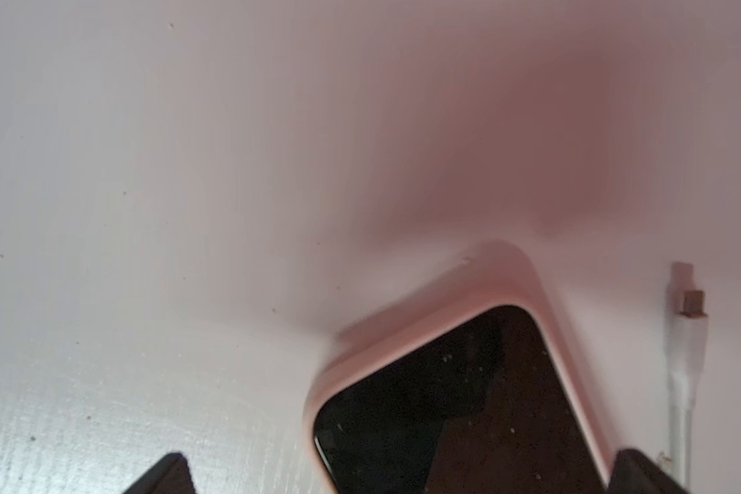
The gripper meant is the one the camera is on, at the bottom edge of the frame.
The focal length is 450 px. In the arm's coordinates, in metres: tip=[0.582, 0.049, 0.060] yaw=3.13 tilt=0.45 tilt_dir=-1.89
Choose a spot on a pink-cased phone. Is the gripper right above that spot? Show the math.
Pink-cased phone: pixel (463, 441)
Going straight down, the gripper lands at: (379, 405)
Error right in the picture ≈ 0.026 m
Error up in the picture ≈ -0.013 m
Picture right, in the arm's axes = (cos(yaw), sin(yaw)) = (cos(3.13), sin(3.13)) = (-1.000, 0.012)
Picture up, in the arm's axes = (-sin(yaw), cos(yaw)) = (-0.012, -1.000)
Move = error right × picture right + error up × picture up = 0.026 × (-1.000, 0.012) + (-0.013) × (-0.012, -1.000) = (-0.026, 0.013) m
New position = tip + move = (0.582, 0.049) + (-0.026, 0.013) = (0.556, 0.062) m
Length of the move = √((-0.026)² + 0.013²) = 0.029 m
Lined up (within 0.02 m)? 0.029 ≥ 0.02, so no
